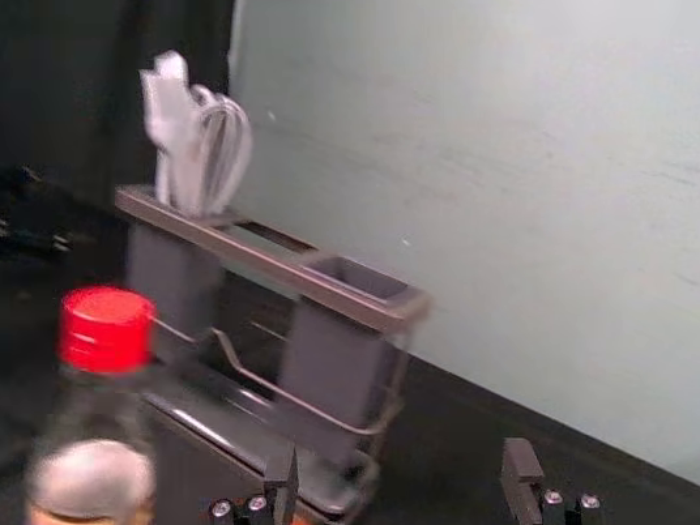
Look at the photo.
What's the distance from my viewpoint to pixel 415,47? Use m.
About 0.817m
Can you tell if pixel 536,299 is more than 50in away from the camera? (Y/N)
N
